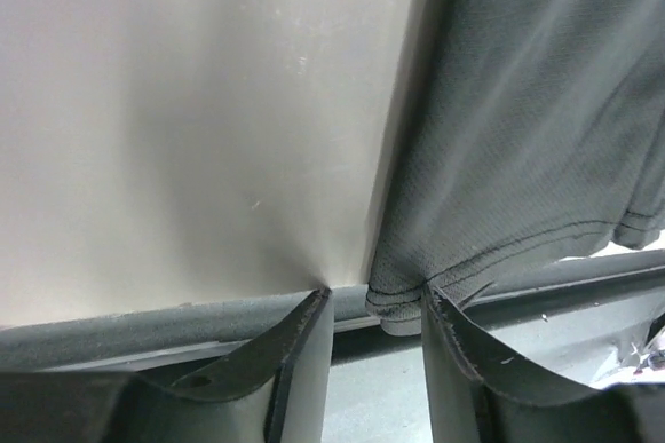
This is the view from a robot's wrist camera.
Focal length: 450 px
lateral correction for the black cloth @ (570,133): right
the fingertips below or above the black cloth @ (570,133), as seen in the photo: below
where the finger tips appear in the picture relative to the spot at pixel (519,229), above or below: below
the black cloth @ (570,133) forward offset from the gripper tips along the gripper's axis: 0.038 m
